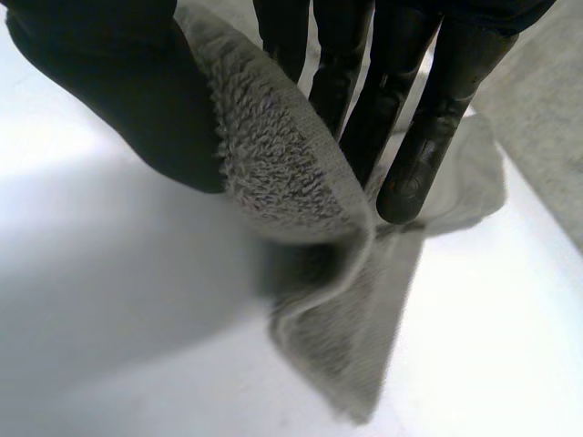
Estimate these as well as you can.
Estimate depth: the point at (508,387). (in cm) Format: JSON -> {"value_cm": 26.5}
Now determine: the point at (577,218) or the point at (506,380), which is farther from the camera? Format: JSON -> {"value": "point at (577,218)"}
What is the distance between the point at (577,218) and the point at (506,380), measured point to point, in cm? Format: JSON -> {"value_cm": 40.6}
Say the depth of the point at (552,236). (in cm) Format: JSON -> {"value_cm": 49.2}
Quick one: depth of the point at (553,256), in cm? Format: JSON -> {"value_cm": 43.9}
Please report the distance between the lens and the point at (575,210). (in cm) Format: JSON -> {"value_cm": 54.1}
How far off is the point at (469,370) from whoever took this picture, in cm? Format: JSON -> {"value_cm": 25.5}
